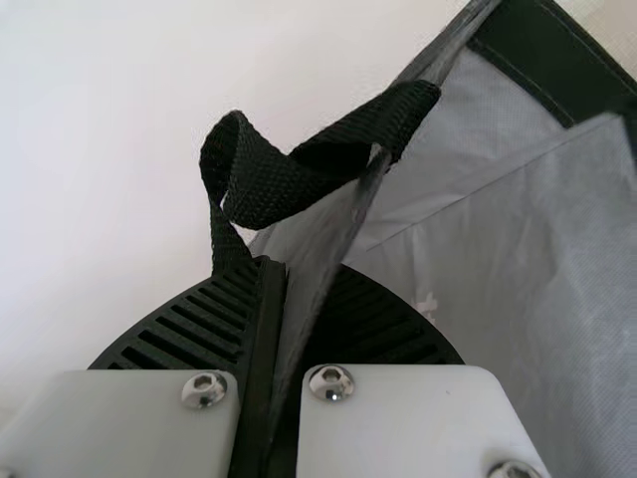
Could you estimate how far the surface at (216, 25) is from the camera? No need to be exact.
0.33 m.
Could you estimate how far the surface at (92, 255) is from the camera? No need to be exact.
0.47 m.
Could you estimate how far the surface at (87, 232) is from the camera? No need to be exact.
0.44 m.
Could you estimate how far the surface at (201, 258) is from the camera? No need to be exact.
0.54 m.
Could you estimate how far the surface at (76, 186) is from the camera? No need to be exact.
0.39 m.
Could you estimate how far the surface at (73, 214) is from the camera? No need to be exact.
0.42 m.
